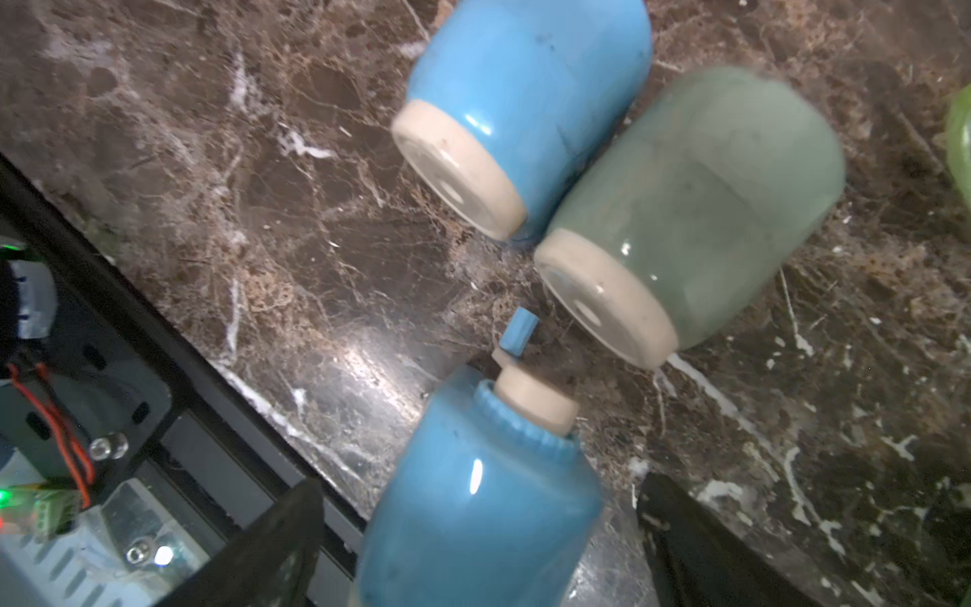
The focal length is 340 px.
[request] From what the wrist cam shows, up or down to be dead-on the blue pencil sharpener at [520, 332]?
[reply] up
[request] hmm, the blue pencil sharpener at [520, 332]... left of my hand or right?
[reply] right
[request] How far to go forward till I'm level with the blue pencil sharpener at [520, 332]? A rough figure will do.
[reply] 6 cm
